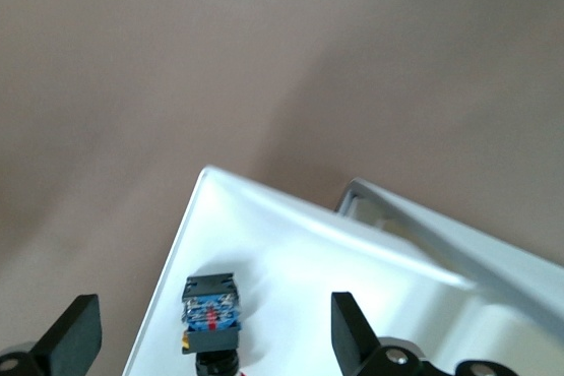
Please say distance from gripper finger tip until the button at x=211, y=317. 93 millimetres
